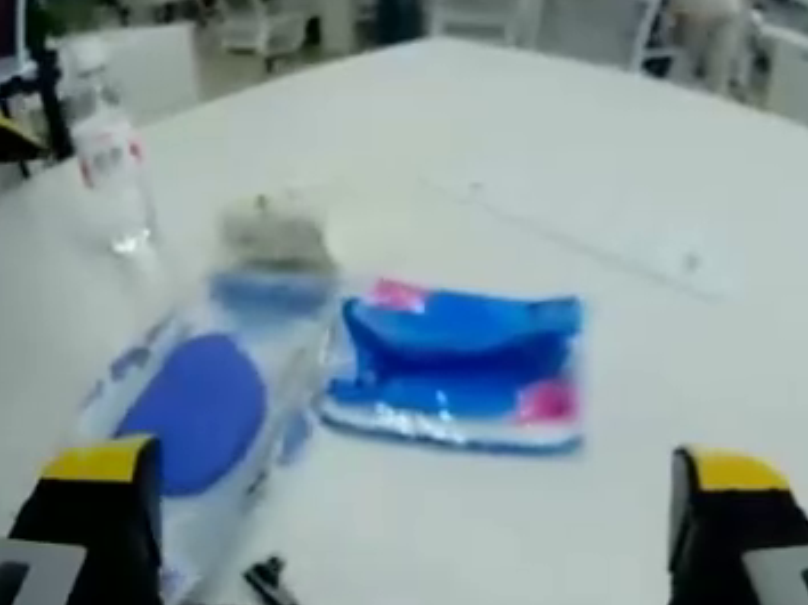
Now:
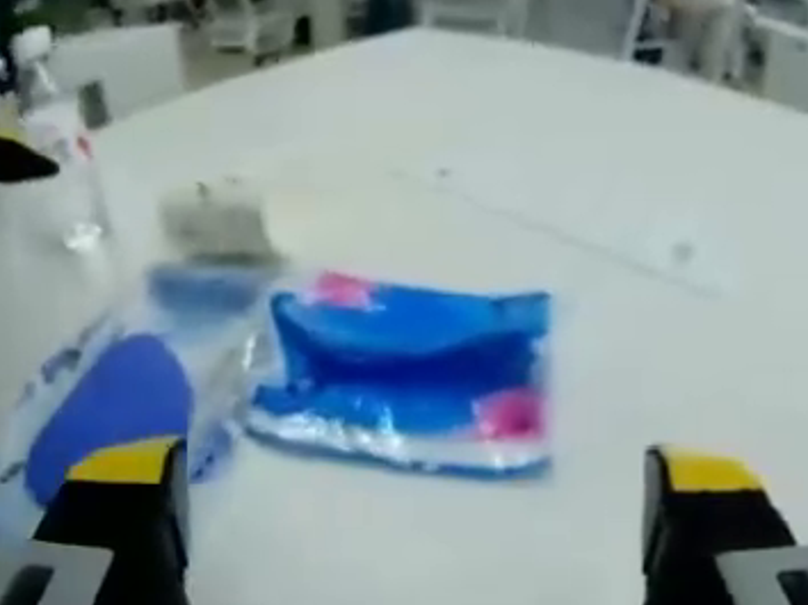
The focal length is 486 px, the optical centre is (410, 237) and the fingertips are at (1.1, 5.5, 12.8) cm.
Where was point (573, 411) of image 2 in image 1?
[599, 399]
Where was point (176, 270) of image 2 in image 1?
[238, 275]
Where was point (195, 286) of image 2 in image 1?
[259, 290]
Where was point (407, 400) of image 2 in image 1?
[460, 390]
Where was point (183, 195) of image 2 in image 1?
[243, 206]
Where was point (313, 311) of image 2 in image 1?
[378, 314]
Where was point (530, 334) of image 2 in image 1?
[563, 333]
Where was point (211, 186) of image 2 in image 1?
[270, 198]
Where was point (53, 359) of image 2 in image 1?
[122, 358]
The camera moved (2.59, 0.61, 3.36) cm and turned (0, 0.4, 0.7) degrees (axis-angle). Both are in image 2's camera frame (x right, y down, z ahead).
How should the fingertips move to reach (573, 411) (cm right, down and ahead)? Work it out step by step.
Match in image 1: (599, 399)
Lens distortion: too large to triangulate
Depth by eye ≈ 20.0 cm
Right of the camera ≈ 7.3 cm
Down from the camera ≈ 7.9 cm
Offset = (right, down, depth) - fingertips = (7.3, 7.9, 20.0) - (1.1, 5.5, 12.8) = (6.2, 2.4, 7.2) cm
Between the fingers? no
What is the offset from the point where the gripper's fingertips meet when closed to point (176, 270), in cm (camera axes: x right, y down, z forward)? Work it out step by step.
Match in image 1: (238, 275)
Lens distortion: too large to triangulate
Depth by eye ≈ 26.8 cm
Right of the camera ≈ -14.1 cm
Down from the camera ≈ 2.0 cm
Offset = (right, down, depth) - fingertips = (-14.1, 2.0, 26.8) - (1.1, 5.5, 12.8) = (-15.2, -3.5, 14.0) cm
Between the fingers? no
